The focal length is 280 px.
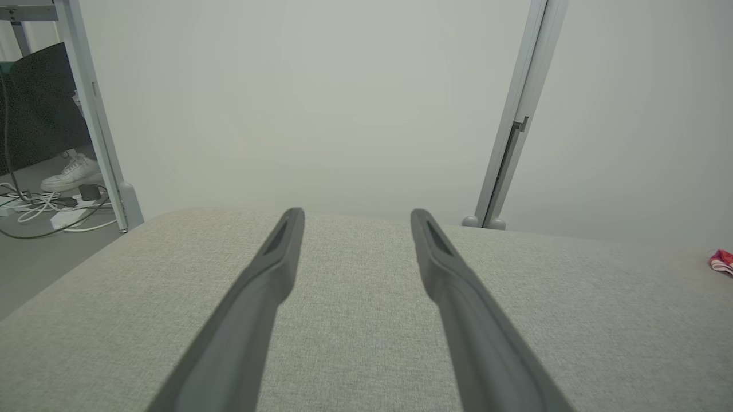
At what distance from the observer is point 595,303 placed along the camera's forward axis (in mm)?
297

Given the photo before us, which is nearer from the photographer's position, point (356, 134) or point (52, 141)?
point (356, 134)

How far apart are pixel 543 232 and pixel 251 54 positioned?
85.8 cm

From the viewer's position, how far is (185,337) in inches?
9.33

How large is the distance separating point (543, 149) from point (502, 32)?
0.282 metres

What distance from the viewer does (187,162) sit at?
75.8 centimetres

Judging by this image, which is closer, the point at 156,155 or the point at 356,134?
the point at 356,134

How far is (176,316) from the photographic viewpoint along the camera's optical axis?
25.7 cm

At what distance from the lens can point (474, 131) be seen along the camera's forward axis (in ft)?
2.150

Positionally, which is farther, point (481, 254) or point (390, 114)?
point (390, 114)

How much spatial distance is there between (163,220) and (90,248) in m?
0.882

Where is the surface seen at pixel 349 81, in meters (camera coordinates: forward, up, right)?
(0.632, 0.259, -0.038)

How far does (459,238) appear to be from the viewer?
41.4 centimetres

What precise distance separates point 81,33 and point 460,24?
2.909 feet

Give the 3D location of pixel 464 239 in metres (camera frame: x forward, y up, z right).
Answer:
(0.411, -0.063, 0.143)

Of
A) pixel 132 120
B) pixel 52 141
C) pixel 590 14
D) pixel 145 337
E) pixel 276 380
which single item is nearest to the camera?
pixel 276 380

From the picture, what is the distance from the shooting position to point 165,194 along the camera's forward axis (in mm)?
811

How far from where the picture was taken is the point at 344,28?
1.929 ft

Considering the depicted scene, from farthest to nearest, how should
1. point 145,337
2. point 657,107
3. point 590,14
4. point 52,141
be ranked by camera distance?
point 52,141 → point 657,107 → point 590,14 → point 145,337

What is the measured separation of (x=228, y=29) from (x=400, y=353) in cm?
70.6

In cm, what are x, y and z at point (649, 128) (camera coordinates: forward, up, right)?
(61.6, 15.5, 64.6)

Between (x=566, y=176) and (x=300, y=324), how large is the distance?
2.362 feet

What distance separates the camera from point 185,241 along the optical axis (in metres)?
0.372
